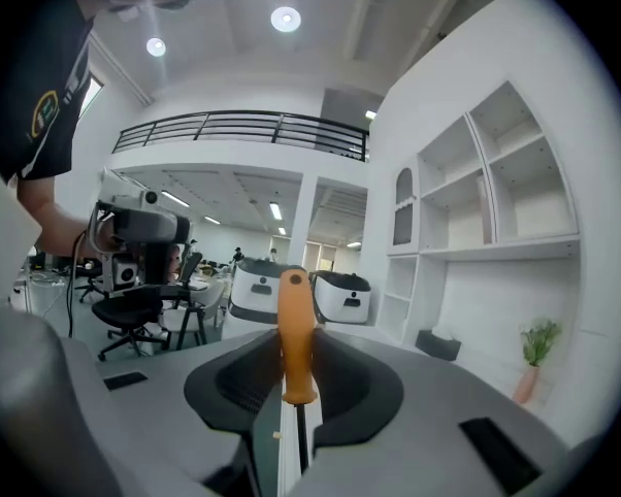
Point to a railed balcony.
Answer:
(241, 128)

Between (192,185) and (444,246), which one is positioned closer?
(444,246)

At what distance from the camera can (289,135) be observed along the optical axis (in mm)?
2233

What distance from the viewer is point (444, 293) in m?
0.739

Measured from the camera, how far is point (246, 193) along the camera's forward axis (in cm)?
334.3

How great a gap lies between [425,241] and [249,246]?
569.4cm

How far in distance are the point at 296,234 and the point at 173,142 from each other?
2.628 meters

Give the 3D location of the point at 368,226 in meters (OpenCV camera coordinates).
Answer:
(0.760, -0.290, 1.973)

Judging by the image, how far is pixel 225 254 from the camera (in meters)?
5.456

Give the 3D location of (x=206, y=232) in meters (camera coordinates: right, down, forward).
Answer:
(-4.039, -0.646, 5.369)

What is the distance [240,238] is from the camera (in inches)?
219.99

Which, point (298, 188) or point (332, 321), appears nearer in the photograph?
point (332, 321)

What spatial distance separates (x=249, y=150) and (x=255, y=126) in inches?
26.34

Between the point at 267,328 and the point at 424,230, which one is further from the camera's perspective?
the point at 267,328

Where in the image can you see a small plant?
(536, 349)

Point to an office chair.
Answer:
(133, 308)

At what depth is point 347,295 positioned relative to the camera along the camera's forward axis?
129.4cm

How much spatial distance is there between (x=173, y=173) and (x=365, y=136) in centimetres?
403.2

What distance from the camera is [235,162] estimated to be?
6.292 feet

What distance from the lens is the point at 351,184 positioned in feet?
6.953
